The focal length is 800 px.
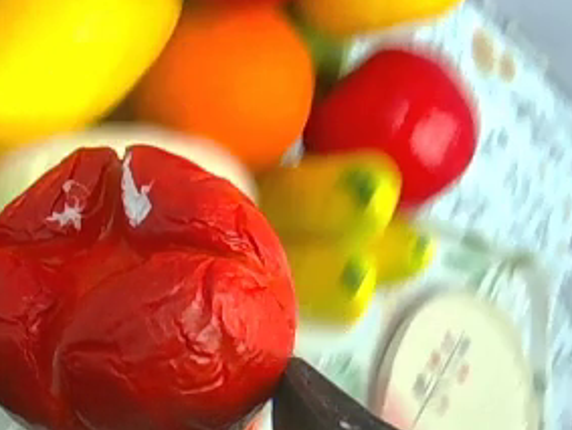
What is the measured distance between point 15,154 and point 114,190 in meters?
0.102

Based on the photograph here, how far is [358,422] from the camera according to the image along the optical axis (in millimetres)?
108

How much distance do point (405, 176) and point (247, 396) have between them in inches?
9.58

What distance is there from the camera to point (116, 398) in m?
0.122

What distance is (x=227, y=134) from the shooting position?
0.310 m

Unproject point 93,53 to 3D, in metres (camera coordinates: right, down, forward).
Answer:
(-0.065, -0.055, 0.266)

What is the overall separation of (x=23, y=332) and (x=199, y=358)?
0.030 metres

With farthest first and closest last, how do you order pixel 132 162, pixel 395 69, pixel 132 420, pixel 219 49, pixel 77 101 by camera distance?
pixel 395 69 → pixel 219 49 → pixel 77 101 → pixel 132 162 → pixel 132 420

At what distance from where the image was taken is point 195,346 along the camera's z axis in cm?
12.3

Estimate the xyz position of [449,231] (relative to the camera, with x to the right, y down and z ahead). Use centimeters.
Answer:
(12.5, 1.4, 65.7)

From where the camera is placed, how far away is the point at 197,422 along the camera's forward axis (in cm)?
12.6

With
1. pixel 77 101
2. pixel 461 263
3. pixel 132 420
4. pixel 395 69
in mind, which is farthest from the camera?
pixel 461 263

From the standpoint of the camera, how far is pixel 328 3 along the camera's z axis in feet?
1.077

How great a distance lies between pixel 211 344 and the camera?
0.124m

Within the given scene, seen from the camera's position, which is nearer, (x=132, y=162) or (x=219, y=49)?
(x=132, y=162)

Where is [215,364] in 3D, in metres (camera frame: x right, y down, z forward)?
(-0.011, 0.024, 0.124)

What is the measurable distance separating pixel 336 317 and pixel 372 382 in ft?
0.987

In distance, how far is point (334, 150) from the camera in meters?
0.363

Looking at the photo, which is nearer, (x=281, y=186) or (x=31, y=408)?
(x=31, y=408)

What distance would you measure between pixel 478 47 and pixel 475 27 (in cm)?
1.7

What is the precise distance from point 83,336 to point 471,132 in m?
0.281

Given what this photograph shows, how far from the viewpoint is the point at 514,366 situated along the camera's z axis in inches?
27.23

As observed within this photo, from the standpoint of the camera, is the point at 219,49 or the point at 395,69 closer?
the point at 219,49
